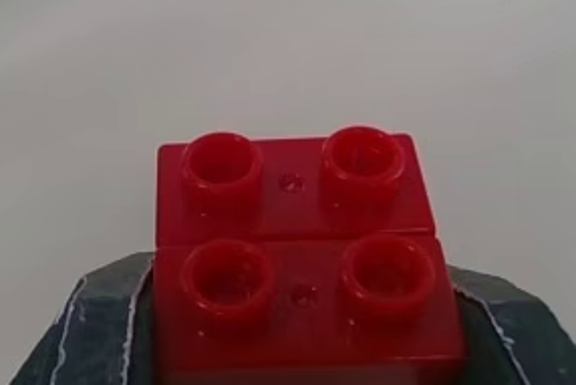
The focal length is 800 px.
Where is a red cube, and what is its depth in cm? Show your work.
Pixel: (297, 319)
Endpoints: (156, 324), (458, 309)
Span in pixels = sqrt((458 - 156)**2 + (324 - 309)**2) = 302 px
True span ~ 2.9 cm
Depth = focal length * true span / span in pixels = 800 * 2.9 / 302 = 7.7 cm
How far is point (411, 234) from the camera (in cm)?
8.4
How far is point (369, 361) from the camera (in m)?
0.074
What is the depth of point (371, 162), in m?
0.088
